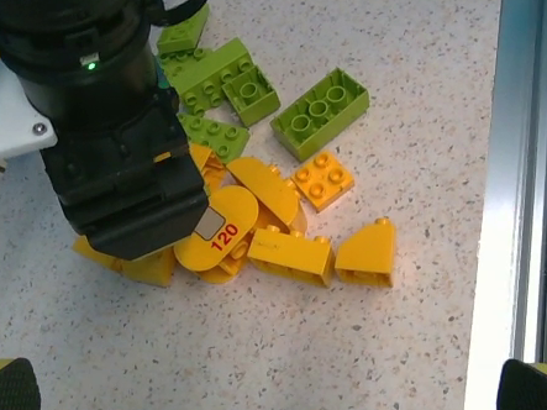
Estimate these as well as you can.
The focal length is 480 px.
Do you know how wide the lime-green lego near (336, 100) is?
approximately 0.036 meters
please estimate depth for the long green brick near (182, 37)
approximately 0.397 meters
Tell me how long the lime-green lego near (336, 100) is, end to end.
approximately 0.067 meters
